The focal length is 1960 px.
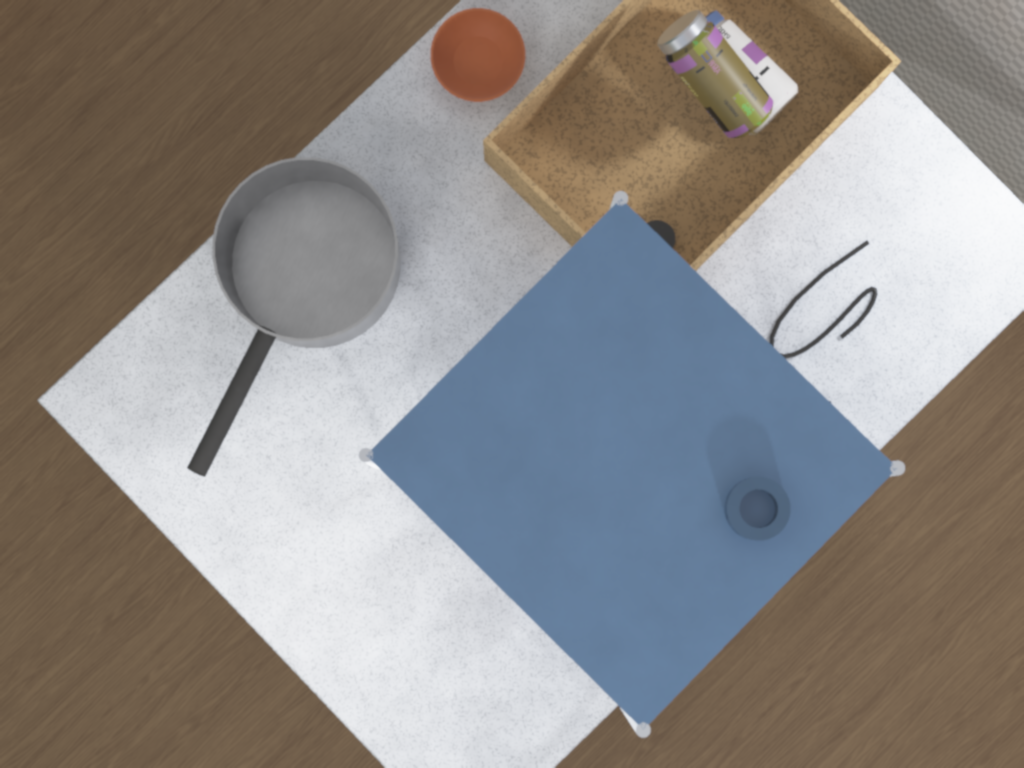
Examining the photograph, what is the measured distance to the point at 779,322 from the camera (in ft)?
7.260

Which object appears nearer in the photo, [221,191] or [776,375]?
[776,375]

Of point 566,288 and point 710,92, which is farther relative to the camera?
point 710,92

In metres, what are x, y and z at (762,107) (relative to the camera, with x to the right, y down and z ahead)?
(0.269, -0.297, 2.106)

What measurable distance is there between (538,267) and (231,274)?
1.136ft

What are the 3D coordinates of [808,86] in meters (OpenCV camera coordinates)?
(0.338, -0.339, 2.235)

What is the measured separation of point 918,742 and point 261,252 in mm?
1467

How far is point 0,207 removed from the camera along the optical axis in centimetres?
315.8

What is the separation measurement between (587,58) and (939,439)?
120.3 cm

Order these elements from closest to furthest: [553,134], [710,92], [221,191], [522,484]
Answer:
1. [522,484]
2. [710,92]
3. [553,134]
4. [221,191]

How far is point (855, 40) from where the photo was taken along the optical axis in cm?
216.1

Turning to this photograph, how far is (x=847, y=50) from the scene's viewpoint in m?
2.208

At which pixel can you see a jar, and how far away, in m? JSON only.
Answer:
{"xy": [715, 74], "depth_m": 2.083}

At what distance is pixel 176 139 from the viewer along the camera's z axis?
124.69 inches

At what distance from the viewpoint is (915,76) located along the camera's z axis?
8.638 feet

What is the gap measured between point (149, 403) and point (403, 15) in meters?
1.178

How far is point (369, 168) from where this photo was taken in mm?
2230

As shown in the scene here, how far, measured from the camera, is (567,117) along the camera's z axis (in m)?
2.232
